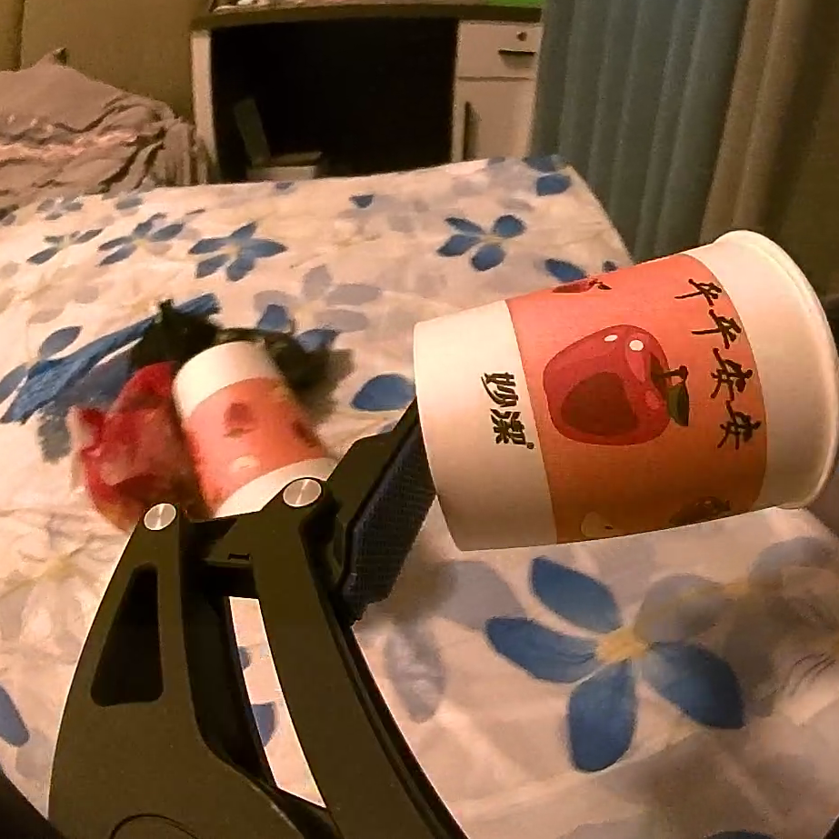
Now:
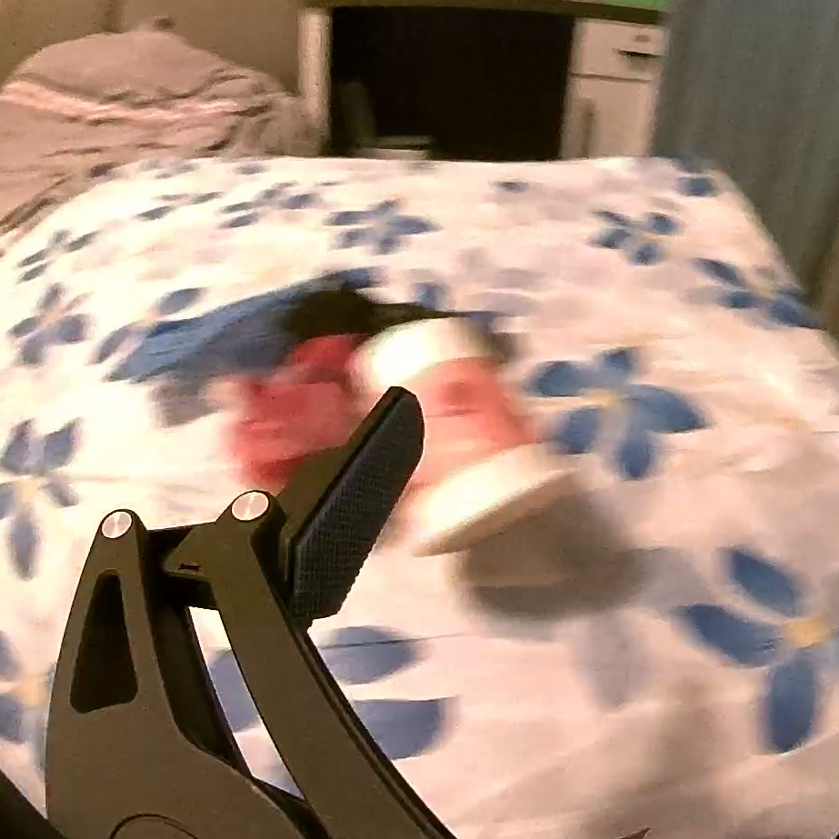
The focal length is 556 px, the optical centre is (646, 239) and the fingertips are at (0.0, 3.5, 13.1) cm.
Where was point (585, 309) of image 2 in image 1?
[419, 320]
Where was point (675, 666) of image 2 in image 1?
[482, 679]
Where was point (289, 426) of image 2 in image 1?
[119, 450]
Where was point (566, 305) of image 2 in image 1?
[400, 317]
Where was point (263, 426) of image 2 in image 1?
[100, 452]
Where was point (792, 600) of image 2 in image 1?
[605, 612]
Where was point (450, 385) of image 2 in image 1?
[231, 407]
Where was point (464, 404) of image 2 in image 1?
[240, 425]
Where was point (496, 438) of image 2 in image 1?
[263, 456]
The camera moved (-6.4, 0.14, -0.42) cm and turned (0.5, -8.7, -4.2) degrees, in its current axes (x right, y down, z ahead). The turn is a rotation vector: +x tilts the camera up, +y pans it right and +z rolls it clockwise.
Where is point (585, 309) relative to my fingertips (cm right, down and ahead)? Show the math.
Same point in image 1: (419, 320)
Lens distortion: too large to triangulate
Depth ≈ 39.1 cm
Right of the camera = (x - centre x) · depth / focal length = (585 - 646) · 39.1 / 556 = -4.3 cm
Down from the camera = (y - centre y) · depth / focal length = (309 - 239) · 39.1 / 556 = 4.9 cm
From the fingertips = (right, down, depth) - fingertips = (-4.3, 4.9, 39.1) - (0.0, 3.5, 13.1) = (-4.3, 1.4, 26.0) cm
Between the fingers? no
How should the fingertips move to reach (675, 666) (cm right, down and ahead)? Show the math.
Same point in image 1: (482, 679)
Lens distortion: too large to triangulate
Depth ≈ 17.0 cm
Right of the camera ≈ 1.2 cm
Down from the camera ≈ 16.8 cm
From the fingertips = (right, down, depth) - fingertips = (1.2, 16.8, 17.0) - (0.0, 3.5, 13.1) = (1.2, 13.3, 3.9) cm
Between the fingers? no
